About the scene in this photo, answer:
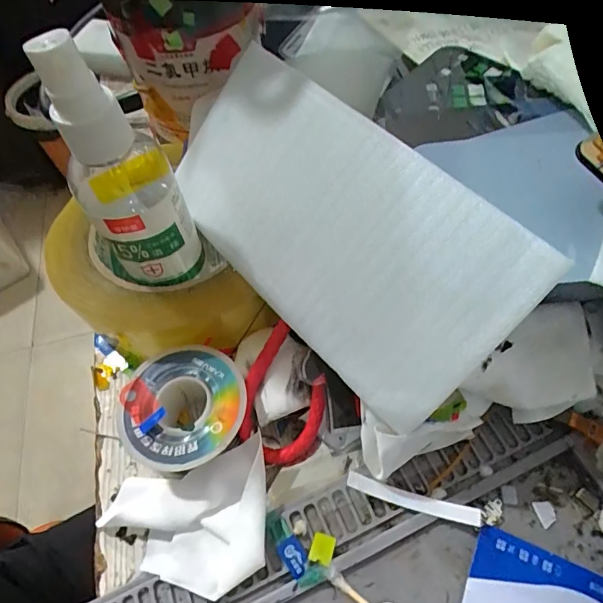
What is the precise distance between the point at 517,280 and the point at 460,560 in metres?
0.111

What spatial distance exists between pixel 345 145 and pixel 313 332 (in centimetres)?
7.9

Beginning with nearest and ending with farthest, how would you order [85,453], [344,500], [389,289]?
[389,289]
[344,500]
[85,453]

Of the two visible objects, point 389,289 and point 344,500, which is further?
point 344,500

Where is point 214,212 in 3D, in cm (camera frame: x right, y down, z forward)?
(-4.2, -4.3, 21.2)

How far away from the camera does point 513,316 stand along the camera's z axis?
0.478 ft

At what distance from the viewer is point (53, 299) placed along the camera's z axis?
1.162 m

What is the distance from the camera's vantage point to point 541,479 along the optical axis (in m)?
0.182

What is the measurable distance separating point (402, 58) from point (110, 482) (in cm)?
25.4

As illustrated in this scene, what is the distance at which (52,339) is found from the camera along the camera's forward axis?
1.096 m

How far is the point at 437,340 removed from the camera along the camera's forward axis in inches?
6.06

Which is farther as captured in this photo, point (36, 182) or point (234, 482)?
point (36, 182)

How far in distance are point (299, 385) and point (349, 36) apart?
29.6cm

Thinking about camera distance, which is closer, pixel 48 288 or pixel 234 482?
pixel 234 482

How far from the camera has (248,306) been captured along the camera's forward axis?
20.0 cm

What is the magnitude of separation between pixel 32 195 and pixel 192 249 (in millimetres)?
1309

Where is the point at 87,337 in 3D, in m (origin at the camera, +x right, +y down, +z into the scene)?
(-0.542, 0.091, 1.111)

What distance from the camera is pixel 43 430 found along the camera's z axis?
1.043 metres

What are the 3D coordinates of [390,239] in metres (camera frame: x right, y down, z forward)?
(0.034, -0.023, 0.166)

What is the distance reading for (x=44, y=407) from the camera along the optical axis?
1058 mm

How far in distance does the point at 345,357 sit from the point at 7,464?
111.6cm

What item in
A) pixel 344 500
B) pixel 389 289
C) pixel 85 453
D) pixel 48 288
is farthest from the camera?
pixel 48 288

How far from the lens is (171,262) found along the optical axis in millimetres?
198
